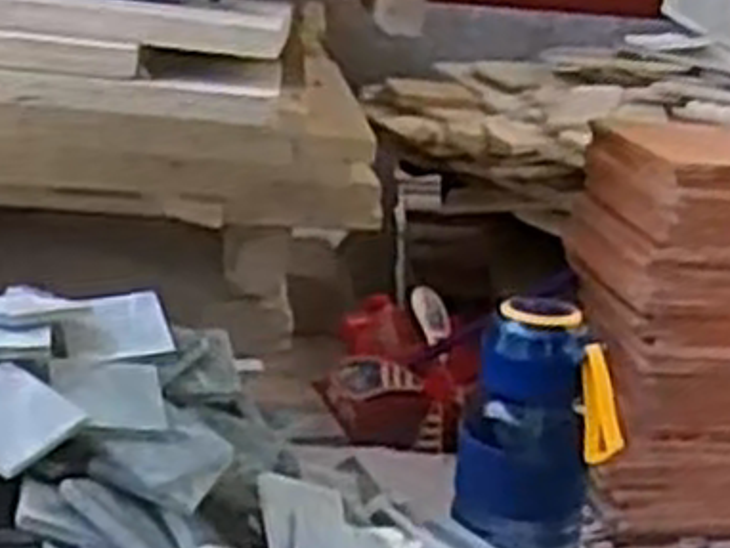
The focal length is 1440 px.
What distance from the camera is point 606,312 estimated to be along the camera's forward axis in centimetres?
122.7

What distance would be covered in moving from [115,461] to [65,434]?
27 millimetres

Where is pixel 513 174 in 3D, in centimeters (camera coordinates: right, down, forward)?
(16.0, -10.7, 153.9)

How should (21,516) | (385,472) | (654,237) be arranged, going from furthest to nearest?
1. (385,472)
2. (654,237)
3. (21,516)

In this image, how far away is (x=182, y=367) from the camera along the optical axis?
717mm

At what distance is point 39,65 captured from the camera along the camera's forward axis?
926 mm

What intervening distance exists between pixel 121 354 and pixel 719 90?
1.052 metres

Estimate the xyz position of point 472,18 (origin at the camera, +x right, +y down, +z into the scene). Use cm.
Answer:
(21.0, -49.9, 277.1)

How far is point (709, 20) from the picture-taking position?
5.851ft

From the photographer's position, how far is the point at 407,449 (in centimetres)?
137.8

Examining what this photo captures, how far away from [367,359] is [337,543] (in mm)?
764

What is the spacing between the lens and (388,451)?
4.525 feet

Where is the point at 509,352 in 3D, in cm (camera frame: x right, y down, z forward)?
(9.1, 4.9, 90.4)

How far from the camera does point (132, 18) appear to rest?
940 millimetres

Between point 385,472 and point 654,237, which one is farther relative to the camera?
point 385,472

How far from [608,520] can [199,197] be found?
0.425m

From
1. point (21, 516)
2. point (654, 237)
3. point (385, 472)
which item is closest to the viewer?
point (21, 516)

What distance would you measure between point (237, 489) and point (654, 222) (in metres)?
0.539

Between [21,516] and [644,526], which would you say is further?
[644,526]

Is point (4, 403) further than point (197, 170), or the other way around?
point (197, 170)

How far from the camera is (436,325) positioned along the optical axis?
4.765 ft

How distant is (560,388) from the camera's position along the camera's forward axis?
90.4cm
